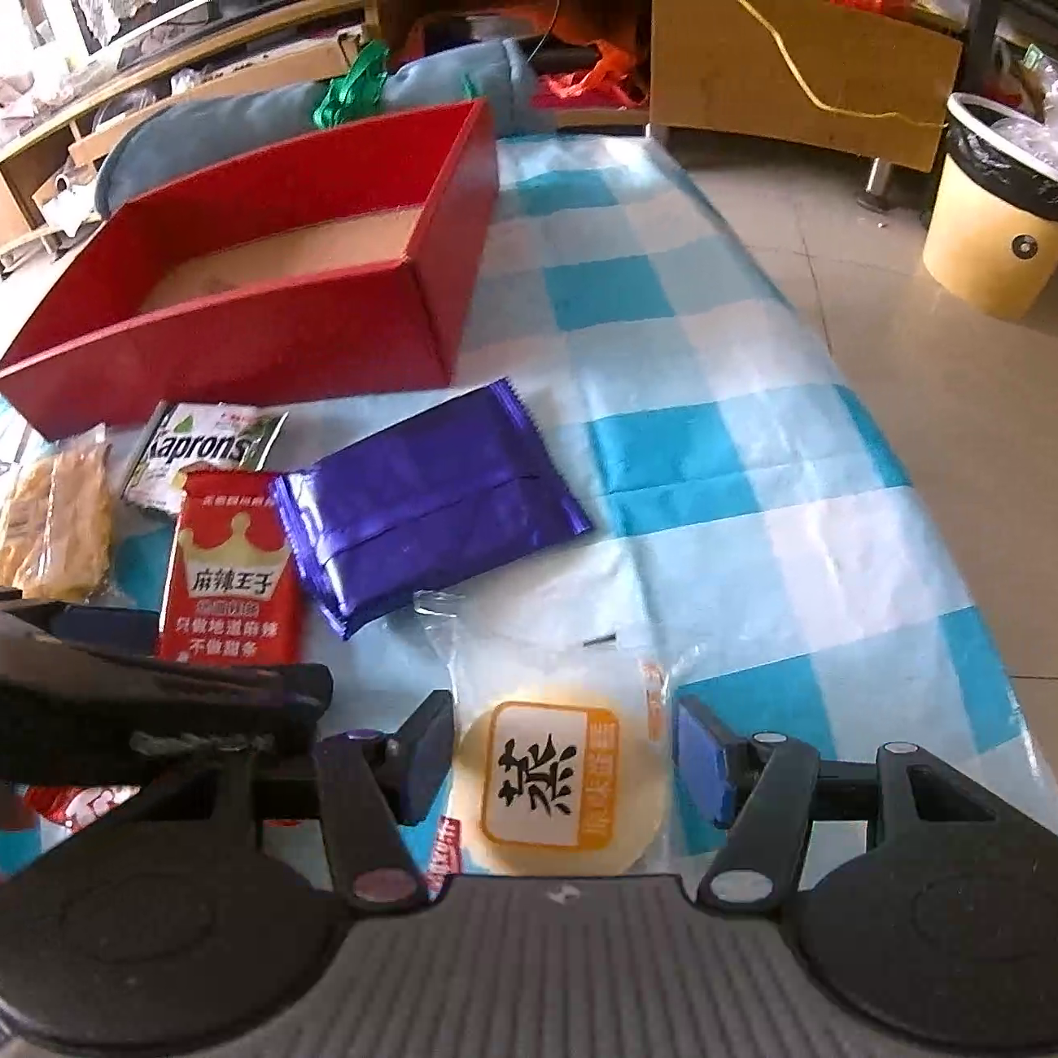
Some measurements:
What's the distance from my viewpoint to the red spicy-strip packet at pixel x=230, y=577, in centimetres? Roughly 19.7 cm.
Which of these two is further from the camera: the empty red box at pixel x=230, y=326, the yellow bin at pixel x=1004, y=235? My answer is the yellow bin.
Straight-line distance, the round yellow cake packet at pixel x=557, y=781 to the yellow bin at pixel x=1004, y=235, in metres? It comes to 0.870 m.
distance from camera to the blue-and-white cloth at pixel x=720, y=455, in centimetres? It's roughly 22.7 cm from the lens.
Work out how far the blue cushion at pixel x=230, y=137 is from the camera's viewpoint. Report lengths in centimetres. 32.0 cm from the camera.
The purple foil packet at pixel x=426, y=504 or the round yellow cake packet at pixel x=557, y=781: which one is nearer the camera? It's the round yellow cake packet.
